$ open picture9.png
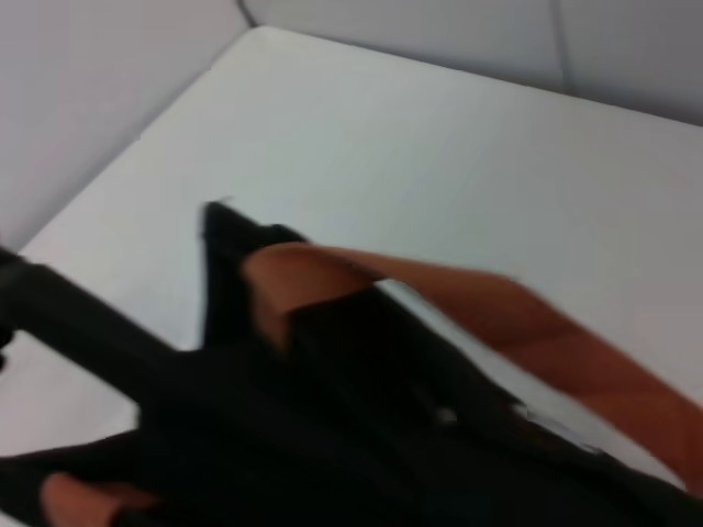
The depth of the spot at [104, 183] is 68.6 cm.
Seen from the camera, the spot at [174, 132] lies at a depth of 69.5 cm.
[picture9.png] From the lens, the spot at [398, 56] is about 62.6 cm away.
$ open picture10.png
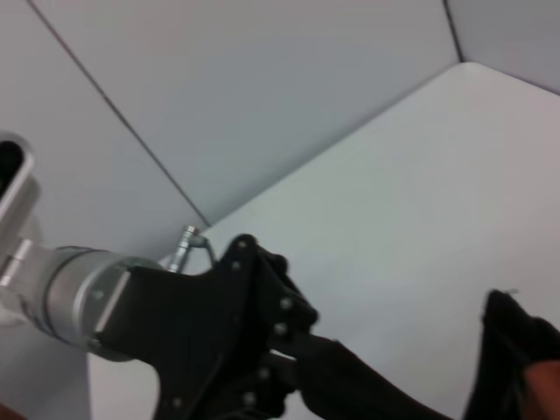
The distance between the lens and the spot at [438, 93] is 69.7 cm.
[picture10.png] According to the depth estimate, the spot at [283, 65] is 66.2 cm from the camera.
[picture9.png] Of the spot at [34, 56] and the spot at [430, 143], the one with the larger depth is the spot at [34, 56].
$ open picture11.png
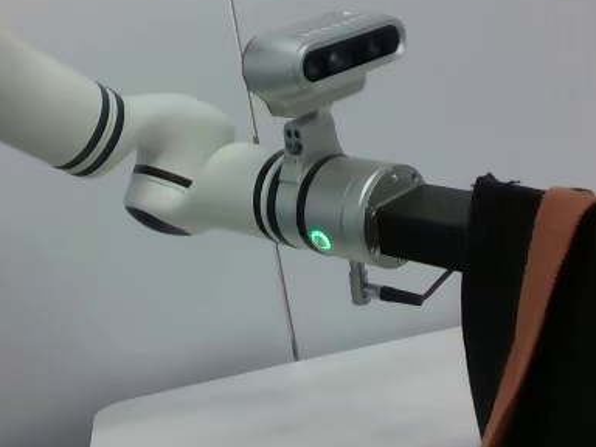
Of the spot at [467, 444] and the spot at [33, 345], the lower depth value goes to the spot at [467, 444].
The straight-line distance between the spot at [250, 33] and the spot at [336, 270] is 24.1 cm.
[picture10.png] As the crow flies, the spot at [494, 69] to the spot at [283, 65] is 27.2 cm.
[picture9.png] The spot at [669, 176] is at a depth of 42.0 cm.
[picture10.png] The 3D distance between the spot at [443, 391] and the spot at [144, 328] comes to 25.7 cm.
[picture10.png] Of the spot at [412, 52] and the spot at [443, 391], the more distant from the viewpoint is the spot at [412, 52].
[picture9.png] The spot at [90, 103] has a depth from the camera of 71.1 cm.
